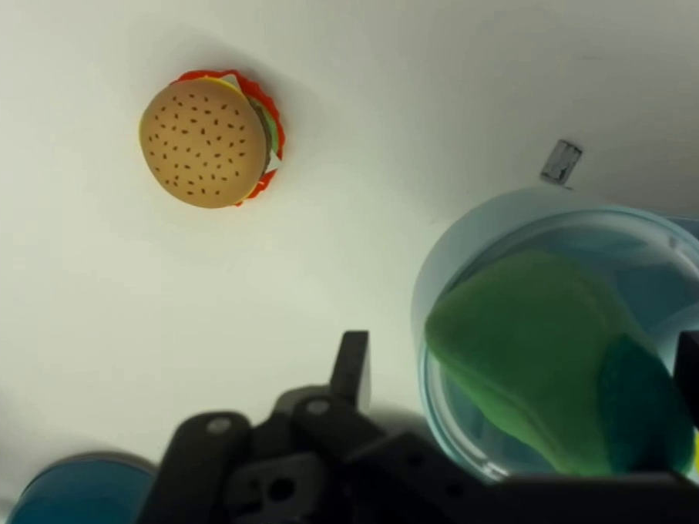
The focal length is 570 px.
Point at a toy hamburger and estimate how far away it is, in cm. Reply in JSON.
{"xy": [210, 122], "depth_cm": 29.1}
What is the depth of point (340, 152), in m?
0.357
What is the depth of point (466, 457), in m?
0.209
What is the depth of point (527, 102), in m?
0.356
